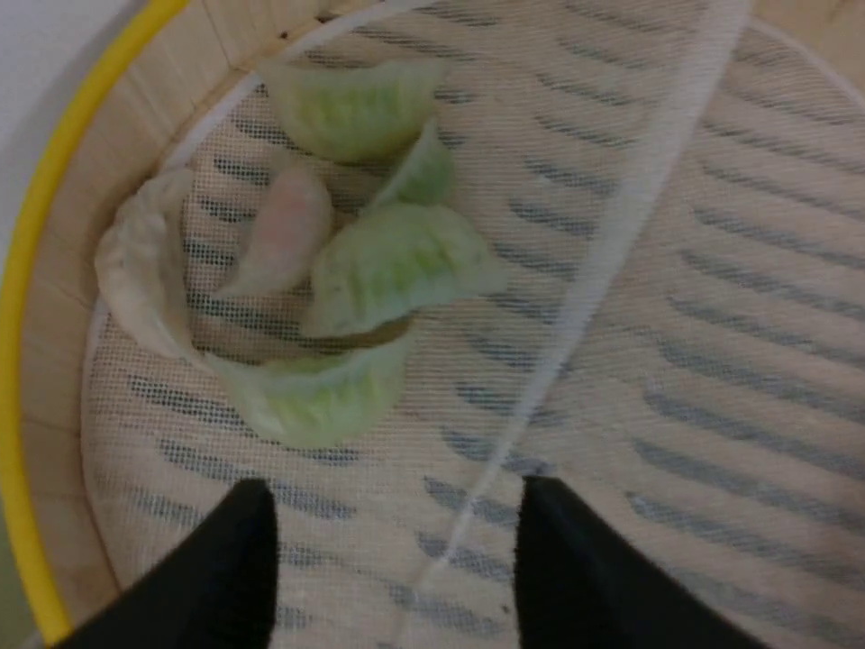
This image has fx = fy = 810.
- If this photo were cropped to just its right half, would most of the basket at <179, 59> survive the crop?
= no
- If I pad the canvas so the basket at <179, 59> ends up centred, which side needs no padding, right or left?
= right
